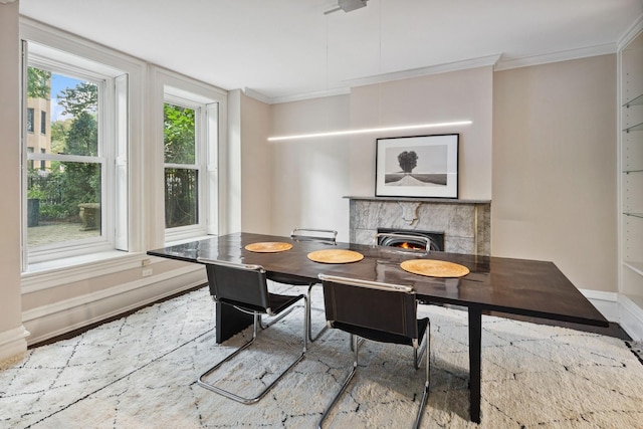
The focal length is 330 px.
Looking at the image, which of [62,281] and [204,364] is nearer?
[204,364]

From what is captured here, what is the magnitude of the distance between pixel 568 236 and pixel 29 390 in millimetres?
4420

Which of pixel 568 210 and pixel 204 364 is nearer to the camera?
pixel 204 364

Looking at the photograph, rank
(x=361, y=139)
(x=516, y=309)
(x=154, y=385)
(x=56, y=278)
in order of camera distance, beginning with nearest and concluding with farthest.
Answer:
(x=516, y=309), (x=154, y=385), (x=56, y=278), (x=361, y=139)

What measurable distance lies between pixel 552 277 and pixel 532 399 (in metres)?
0.71

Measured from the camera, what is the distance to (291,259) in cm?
230

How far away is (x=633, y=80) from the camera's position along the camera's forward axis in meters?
2.87

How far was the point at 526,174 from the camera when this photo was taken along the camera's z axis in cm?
340

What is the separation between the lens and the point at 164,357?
7.73ft

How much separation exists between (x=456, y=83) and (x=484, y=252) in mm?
1797

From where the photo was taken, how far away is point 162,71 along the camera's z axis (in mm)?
3590

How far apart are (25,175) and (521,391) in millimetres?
3849

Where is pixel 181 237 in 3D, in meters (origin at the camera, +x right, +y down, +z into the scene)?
(-1.75, 0.29, 4.16)

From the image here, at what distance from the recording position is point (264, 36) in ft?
9.51

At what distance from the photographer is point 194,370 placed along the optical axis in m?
2.20

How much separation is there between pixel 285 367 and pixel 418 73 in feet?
10.6

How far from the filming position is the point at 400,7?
2.43 meters

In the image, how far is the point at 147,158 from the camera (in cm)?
349

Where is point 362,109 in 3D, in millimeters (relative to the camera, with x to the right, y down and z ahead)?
(494, -1280, 4043)

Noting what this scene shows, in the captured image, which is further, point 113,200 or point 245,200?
point 245,200

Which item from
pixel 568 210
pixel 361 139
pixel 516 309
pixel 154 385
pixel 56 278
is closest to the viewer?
pixel 516 309

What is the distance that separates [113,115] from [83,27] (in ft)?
2.79

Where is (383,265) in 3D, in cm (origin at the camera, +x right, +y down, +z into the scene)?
(40, 33, 213)
